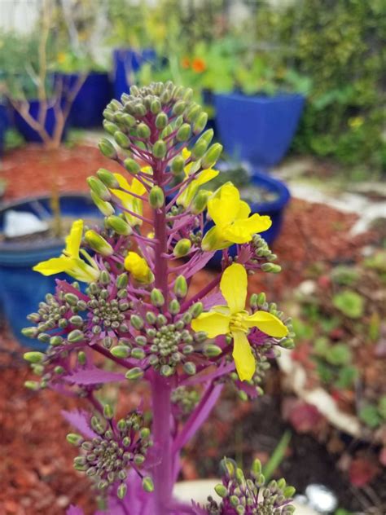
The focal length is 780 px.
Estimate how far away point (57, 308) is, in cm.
23.7
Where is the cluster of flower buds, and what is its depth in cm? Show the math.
Pixel: (113, 451)
Edge pixels: (103, 491), (132, 411)
Size in the image = √((132 − 103)² + (491 − 411)²) = 85 px
True size ≈ 2.7 cm
Distance from the camera = focal length × true size ÷ size in the image = 780 × 2.7 ÷ 85 = 24.8 cm
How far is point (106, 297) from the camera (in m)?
0.230
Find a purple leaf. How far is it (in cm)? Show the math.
Pixel: (93, 376)
Edge pixels: (63, 377), (124, 376)
Size in the image = √((124 − 63)² + (377 − 376)²) = 61 px
True size ≈ 2.0 cm
Distance from the camera = focal length × true size ÷ size in the image = 780 × 2.0 ÷ 61 = 25.6 cm
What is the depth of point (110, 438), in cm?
24.4
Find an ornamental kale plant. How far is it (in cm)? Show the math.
Pixel: (160, 310)
Edge pixels: (157, 82), (160, 512)
Size in the image = √((160 − 157)² + (512 − 82)²) = 430 px
True size ≈ 13.3 cm
Distance from the camera = focal length × true size ÷ size in the image = 780 × 13.3 ÷ 430 = 24.1 cm
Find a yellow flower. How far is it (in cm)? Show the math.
Pixel: (238, 320)
Edge pixels: (224, 271), (252, 376)
Size in the image = √((252 − 224)² + (376 − 271)²) = 109 px
True size ≈ 3.2 cm
Distance from the camera = focal length × true size ÷ size in the image = 780 × 3.2 ÷ 109 = 22.9 cm
